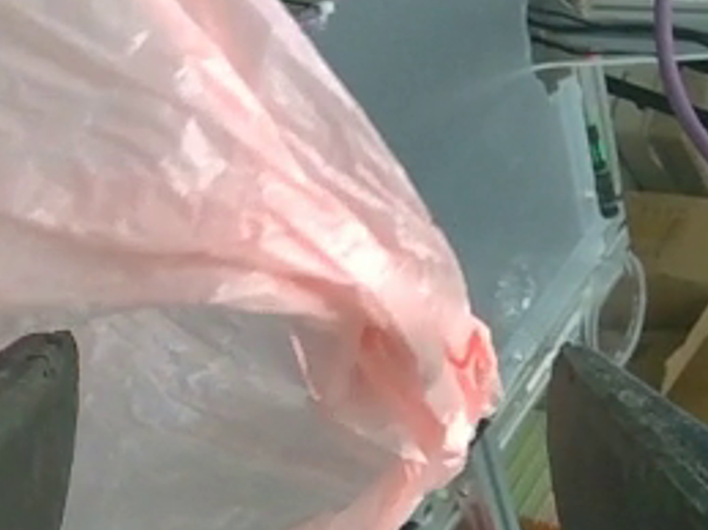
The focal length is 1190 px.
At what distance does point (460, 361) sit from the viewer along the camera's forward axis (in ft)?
0.583

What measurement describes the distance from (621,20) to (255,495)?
2.560 feet

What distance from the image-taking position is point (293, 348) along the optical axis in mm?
175

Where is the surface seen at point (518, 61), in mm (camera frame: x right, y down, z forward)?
(126, -157, 908)

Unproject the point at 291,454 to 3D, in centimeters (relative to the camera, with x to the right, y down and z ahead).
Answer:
(-1.0, 2.9, 18.1)

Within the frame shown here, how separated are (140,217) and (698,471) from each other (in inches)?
3.64

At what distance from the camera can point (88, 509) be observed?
185mm

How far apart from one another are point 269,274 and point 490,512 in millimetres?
808

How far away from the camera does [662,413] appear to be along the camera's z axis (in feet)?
0.374

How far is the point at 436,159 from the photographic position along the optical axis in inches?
32.81

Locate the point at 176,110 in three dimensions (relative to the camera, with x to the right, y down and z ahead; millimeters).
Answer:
(-25, -22, 167)

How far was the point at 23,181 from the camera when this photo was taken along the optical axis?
0.171 m

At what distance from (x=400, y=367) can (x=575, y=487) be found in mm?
47

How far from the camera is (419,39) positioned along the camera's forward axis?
79.2 centimetres

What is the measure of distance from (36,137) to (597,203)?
0.936m

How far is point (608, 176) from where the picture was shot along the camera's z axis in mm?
1063

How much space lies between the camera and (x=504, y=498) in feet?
3.119
